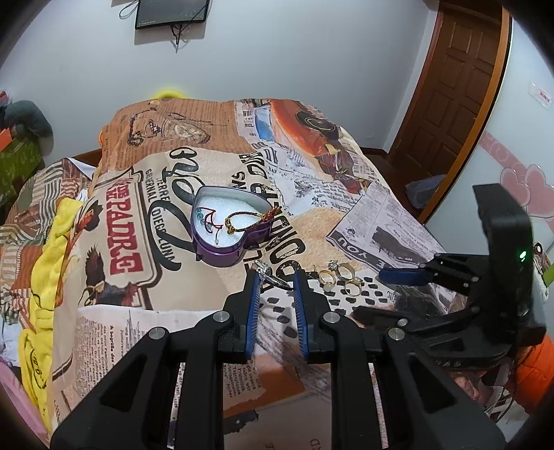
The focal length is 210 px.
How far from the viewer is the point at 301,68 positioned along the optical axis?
115.8 cm

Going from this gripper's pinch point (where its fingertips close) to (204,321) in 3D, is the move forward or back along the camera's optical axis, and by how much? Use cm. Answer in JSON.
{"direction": "back", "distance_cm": 5.6}

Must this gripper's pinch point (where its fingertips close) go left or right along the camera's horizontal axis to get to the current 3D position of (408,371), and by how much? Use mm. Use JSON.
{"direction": "right", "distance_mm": 42}

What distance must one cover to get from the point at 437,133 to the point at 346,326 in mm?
2074

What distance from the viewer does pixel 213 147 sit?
418 millimetres

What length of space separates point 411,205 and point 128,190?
1.790 m

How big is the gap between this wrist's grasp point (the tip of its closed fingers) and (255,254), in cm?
11.5

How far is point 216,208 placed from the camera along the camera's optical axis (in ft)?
0.826

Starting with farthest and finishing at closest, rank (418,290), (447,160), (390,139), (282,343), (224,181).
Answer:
1. (390,139)
2. (447,160)
3. (224,181)
4. (418,290)
5. (282,343)

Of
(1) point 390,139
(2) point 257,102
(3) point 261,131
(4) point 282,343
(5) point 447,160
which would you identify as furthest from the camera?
(1) point 390,139

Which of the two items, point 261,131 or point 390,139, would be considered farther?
point 390,139

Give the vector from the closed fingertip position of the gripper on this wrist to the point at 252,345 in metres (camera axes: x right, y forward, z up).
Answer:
(-0.010, -0.057, -0.014)

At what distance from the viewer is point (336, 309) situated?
173 mm

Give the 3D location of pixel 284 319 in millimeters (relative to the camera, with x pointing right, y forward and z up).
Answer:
(5, 156, -76)

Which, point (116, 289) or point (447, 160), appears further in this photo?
point (447, 160)

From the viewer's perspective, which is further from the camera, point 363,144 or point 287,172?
point 363,144

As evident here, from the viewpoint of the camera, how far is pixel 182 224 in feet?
0.802

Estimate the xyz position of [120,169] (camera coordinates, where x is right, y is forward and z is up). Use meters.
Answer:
(-0.332, 0.349, 0.114)

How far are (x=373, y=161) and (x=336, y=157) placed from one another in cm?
159.9

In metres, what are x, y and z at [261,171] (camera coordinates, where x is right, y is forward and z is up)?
(-0.027, 0.345, 0.086)

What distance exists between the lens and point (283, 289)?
182mm

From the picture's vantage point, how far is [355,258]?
0.232 meters

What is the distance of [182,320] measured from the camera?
157mm

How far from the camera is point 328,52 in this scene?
1104mm

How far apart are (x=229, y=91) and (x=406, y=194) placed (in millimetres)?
1571

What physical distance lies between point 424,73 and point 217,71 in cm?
182.0

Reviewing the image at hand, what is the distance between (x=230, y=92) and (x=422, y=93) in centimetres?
171.8
